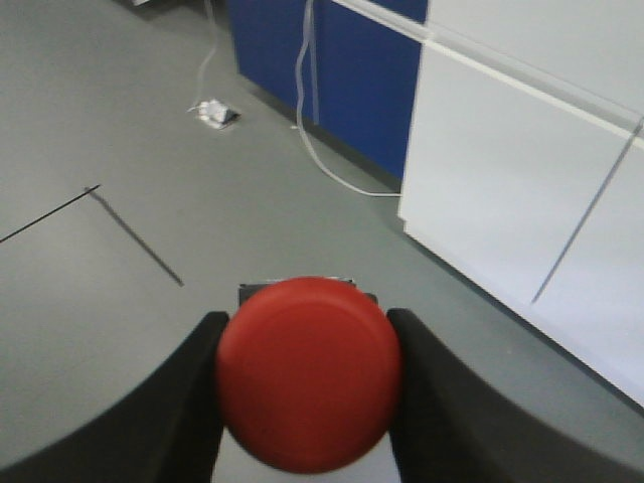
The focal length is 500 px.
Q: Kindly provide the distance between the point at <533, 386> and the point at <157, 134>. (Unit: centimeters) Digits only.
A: 136.5
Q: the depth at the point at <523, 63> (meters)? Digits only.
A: 0.774
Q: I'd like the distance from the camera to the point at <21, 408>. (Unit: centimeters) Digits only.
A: 112.7
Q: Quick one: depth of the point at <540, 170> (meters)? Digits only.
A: 0.867
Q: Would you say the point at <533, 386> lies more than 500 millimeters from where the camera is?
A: yes
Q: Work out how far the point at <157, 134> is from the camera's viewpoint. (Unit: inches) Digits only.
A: 67.7
